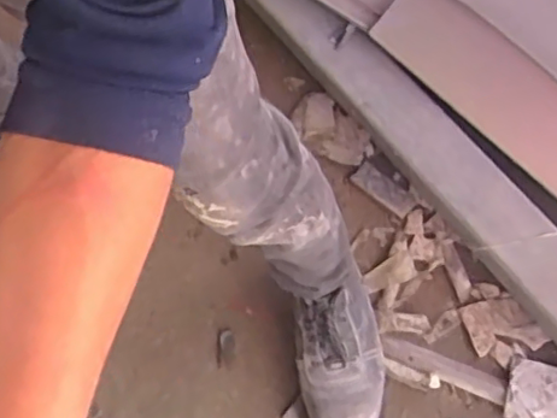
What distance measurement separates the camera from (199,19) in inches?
12.75

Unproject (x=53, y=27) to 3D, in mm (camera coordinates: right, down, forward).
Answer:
(-99, -81, 325)

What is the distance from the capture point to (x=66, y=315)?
1.032 feet

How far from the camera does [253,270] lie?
1162mm

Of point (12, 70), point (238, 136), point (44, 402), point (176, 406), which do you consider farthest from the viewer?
point (176, 406)

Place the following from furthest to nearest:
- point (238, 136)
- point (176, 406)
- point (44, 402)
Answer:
1. point (176, 406)
2. point (238, 136)
3. point (44, 402)

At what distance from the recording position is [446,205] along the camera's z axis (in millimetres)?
1089

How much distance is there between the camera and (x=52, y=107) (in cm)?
33.4

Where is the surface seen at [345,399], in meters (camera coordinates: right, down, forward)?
(0.093, 0.264, 1.011)

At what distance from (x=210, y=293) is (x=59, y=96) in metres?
0.84

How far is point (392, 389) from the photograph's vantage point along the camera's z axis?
1088mm

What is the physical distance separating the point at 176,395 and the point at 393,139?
51.5cm

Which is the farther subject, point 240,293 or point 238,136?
point 240,293

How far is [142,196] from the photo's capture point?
0.34 metres

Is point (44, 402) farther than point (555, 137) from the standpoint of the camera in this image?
No

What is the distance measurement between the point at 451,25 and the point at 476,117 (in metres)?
0.15

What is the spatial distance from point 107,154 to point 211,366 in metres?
0.84

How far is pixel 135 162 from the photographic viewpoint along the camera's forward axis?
333 mm

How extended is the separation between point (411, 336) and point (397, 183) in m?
0.25

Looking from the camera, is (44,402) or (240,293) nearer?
(44,402)

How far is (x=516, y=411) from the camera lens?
1.04m

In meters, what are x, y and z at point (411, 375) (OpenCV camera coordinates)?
(0.199, 0.247, 1.078)
